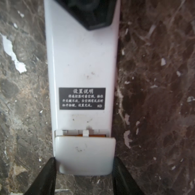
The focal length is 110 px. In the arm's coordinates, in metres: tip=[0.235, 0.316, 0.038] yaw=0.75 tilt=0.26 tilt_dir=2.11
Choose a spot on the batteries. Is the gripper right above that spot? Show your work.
Batteries: at (76, 135)
Spot straight below the gripper: (81, 163)
Gap right in the picture: about -0.005 m
Gap up in the picture: about 0.022 m
Picture right, in the arm's axes = (cos(yaw), sin(yaw)) = (cos(0.75), sin(0.75)) = (0.732, 0.682)
Picture up, in the arm's axes = (-sin(yaw), cos(yaw)) = (-0.682, 0.732)
Move = gap right * picture right + gap up * picture up = -0.005 * (0.732, 0.682) + 0.022 * (-0.682, 0.732) = (-0.019, 0.013) m
Target = tip + move = (0.235, 0.316) + (-0.019, 0.013) = (0.216, 0.329) m
Distance to move = sqrt((-0.019)^2 + 0.013^2) = 0.023 m
Lined up (within 0.02 m)? 0.023 >= 0.02, so no
